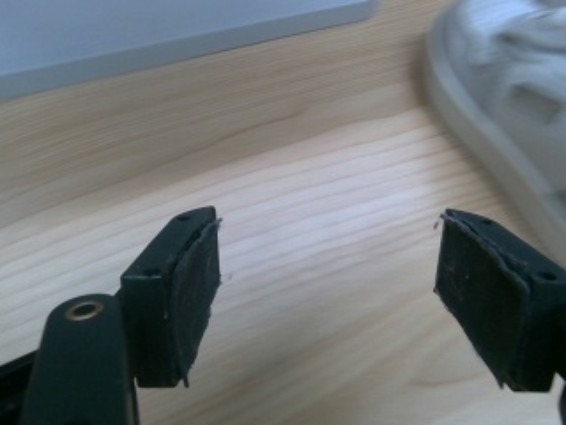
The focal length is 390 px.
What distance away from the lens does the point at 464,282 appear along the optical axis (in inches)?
3.50

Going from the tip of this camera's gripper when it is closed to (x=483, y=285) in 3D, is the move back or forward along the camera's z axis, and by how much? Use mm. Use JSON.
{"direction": "back", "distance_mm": 32}

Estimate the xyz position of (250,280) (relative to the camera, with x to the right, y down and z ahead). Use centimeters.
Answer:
(-1.2, 2.6, 14.6)

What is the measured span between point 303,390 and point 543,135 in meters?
0.129

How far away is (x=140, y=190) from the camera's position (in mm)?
161

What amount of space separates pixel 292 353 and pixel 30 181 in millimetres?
126

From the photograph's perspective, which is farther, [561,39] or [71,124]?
[71,124]

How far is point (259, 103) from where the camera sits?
0.190 metres

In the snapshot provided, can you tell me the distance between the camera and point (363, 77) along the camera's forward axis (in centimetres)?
20.6

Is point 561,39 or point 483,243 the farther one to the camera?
point 561,39

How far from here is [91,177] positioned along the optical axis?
16.2 centimetres

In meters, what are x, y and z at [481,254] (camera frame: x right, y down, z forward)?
(0.043, 0.009, 0.082)

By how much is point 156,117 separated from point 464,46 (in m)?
0.146

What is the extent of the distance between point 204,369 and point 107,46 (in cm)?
15.6

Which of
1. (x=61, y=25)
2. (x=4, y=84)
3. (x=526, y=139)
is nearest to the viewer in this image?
(x=526, y=139)

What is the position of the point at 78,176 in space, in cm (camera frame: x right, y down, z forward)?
(-8.5, -1.5, 16.2)

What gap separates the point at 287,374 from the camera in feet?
0.428

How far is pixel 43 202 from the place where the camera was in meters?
0.155

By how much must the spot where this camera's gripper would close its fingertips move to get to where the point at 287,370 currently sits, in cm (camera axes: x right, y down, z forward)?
(-1.1, 4.7, 1.8)

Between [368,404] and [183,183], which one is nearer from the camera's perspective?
[368,404]

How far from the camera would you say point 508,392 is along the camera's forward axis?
133 millimetres

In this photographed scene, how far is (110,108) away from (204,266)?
0.413ft

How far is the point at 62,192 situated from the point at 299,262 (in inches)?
3.95

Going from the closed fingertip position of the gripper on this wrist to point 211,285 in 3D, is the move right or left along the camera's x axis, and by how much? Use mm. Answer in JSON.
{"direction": "left", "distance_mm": 30}

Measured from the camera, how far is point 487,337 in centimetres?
8.0

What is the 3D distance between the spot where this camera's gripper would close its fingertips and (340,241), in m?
0.045

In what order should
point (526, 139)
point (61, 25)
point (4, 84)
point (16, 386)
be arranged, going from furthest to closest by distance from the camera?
point (61, 25), point (4, 84), point (526, 139), point (16, 386)
